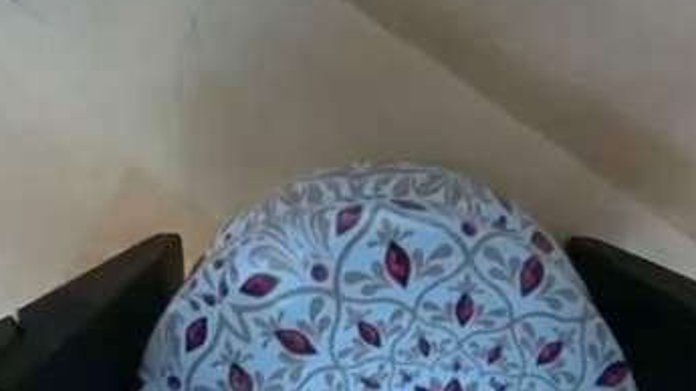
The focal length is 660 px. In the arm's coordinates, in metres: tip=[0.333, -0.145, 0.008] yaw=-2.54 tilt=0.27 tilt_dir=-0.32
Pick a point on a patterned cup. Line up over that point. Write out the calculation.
Patterned cup: at (396, 383)
Where the gripper would land: (378, 264)
Gap right in the image ≈ 0.006 m
Gap up in the image ≈ -0.003 m
Image right, in the arm's axes = (cos(yaw), sin(yaw)) = (cos(-2.54), sin(-2.54)) = (-0.824, -0.566)
Image up, in the arm's axes = (-sin(yaw), cos(yaw)) = (0.566, -0.824)
Move = gap right × image right + gap up × image up = 0.006 × (-0.824, -0.566) + (-0.003) × (0.566, -0.824) = (-0.007, -0.001) m
Goal = tip + move = (0.333, -0.145) + (-0.007, -0.001) = (0.326, -0.146) m
Distance to move = √((-0.007)² + (-0.001)²) = 0.007 m
Lined up before the move (within 0.02 m)? 0.007 < 0.02, so yes
